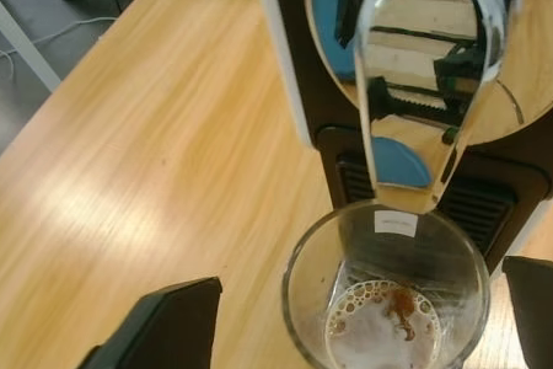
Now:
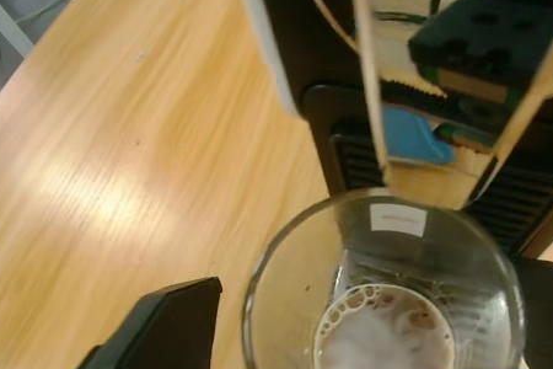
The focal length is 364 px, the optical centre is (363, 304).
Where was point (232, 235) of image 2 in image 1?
[244, 244]
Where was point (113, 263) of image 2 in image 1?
[138, 266]
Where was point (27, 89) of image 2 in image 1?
[62, 111]
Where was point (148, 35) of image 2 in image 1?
[173, 69]
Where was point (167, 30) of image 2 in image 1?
[191, 66]
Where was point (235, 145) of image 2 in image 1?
[249, 168]
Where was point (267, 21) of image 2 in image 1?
[292, 86]
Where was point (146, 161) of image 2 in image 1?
[170, 179]
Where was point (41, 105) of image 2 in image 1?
[75, 126]
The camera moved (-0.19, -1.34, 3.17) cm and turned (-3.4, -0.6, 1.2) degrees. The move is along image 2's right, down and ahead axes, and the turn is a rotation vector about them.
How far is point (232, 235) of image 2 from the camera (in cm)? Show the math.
Same point in image 1: (244, 244)
Lens distortion: small
Corrected for the turn = (244, 244) rotated by (3.4, 0.6, -1.2) degrees = (245, 224)
Disparity in x = 245 - 232 = 13 px
Pixels from centre = 245 - 363 = -118 px
Depth = (focal length · move right - pixels from centre · move ahead) / disparity = (364 · (-0.19) - (-118) · 3.17) / 13 = (-69.16 - (-374.06)) / 13 = 304.9 / 13 = 23.5 cm
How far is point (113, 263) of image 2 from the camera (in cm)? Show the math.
Same point in image 1: (138, 266)
Lens distortion: small
Corrected for the turn = (138, 266) rotated by (3.4, 0.6, -1.2) degrees = (141, 249)
Disparity in x = 141 - 113 = 28 px
Pixels from centre = 141 - 363 = -222 px
Depth = (focal length · move right - pixels from centre · move ahead) / disparity = (364 · (-0.19) - (-222) · 3.17) / 28 = (-69.16 - (-703.74)) / 28 = 634.58 / 28 = 22.7 cm
